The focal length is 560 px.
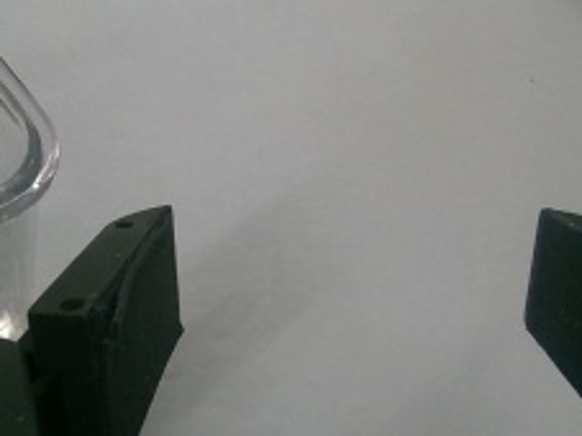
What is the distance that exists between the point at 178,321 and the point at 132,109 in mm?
81

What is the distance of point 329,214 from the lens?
173mm

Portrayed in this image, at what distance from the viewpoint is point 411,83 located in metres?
0.218

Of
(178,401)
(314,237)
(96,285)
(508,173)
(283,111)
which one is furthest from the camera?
(508,173)

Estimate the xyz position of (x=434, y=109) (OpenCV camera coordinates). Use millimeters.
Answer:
(55, -42, 216)

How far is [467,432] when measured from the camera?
0.153 meters

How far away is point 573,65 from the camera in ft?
0.884

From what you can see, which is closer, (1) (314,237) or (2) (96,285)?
(2) (96,285)

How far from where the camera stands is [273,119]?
7.24 inches

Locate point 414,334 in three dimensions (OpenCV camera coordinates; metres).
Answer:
(0.036, 0.035, 0.163)

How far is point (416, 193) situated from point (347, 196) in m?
0.027

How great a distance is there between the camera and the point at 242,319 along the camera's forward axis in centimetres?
14.6

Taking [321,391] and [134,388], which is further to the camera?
[321,391]

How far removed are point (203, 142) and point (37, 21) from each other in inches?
2.43

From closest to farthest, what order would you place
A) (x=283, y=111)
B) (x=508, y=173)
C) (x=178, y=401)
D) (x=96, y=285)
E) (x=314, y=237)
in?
1. (x=96, y=285)
2. (x=178, y=401)
3. (x=314, y=237)
4. (x=283, y=111)
5. (x=508, y=173)

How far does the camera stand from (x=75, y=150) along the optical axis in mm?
153

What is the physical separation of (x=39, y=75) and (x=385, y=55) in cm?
12.6

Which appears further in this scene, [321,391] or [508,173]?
[508,173]

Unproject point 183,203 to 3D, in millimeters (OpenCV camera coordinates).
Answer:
(-30, -4, 157)

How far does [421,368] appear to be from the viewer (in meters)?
0.158

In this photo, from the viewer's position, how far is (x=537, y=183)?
0.709ft

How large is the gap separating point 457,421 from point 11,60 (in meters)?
0.163

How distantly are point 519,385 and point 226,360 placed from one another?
9.1cm
